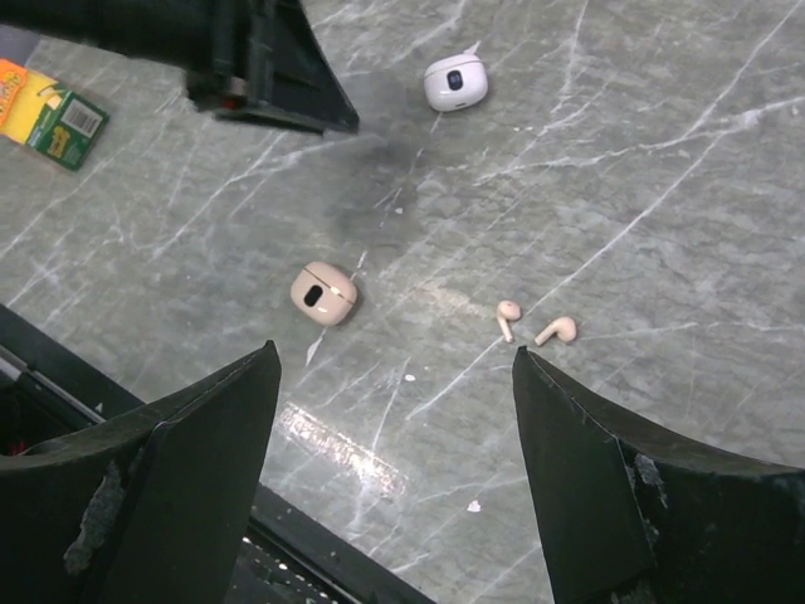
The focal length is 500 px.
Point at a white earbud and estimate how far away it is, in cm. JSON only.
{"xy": [562, 327], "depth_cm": 36.4}
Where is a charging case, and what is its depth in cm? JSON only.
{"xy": [457, 82], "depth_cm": 41.6}
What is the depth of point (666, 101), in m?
0.395
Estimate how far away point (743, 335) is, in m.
0.346
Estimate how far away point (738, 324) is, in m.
0.349
